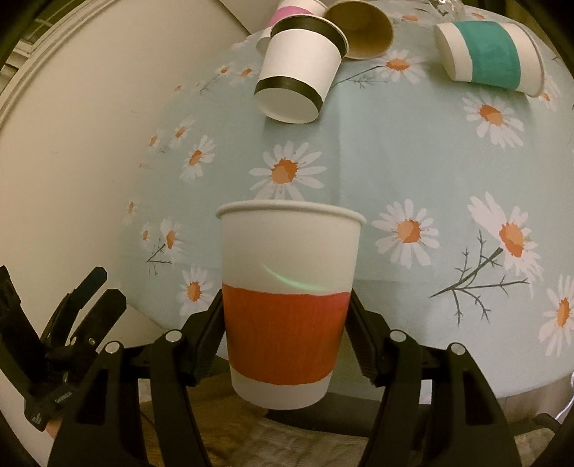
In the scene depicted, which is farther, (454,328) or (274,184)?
(274,184)

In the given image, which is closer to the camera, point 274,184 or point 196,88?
point 274,184

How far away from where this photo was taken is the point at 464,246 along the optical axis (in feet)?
0.32

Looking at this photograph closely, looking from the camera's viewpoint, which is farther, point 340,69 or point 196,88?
point 196,88

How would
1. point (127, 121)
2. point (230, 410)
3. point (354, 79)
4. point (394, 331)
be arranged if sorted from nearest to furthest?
1. point (394, 331)
2. point (354, 79)
3. point (230, 410)
4. point (127, 121)

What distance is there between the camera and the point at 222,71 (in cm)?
29.5

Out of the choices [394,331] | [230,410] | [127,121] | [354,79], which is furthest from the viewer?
[127,121]

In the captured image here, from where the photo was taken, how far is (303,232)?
7.7cm

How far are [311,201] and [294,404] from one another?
0.412 feet

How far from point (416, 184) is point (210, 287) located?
0.585 ft

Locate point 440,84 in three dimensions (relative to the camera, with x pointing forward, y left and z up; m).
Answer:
(0.121, -0.132, 0.128)

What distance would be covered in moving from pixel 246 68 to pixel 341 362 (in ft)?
1.20

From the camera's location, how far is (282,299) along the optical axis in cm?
7.7

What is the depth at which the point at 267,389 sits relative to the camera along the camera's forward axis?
76mm

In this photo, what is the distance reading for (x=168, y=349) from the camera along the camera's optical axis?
63 millimetres

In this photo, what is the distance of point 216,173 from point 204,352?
183 millimetres

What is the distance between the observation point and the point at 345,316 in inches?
3.59

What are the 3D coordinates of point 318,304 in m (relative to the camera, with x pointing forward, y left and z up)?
(0.079, -0.012, -0.026)

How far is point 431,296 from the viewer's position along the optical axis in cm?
10.2

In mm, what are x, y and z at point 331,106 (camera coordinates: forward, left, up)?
(167, -39, 110)

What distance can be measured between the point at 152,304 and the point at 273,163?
212 mm

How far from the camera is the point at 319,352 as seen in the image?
0.08 metres

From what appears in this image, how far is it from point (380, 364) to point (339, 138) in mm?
151
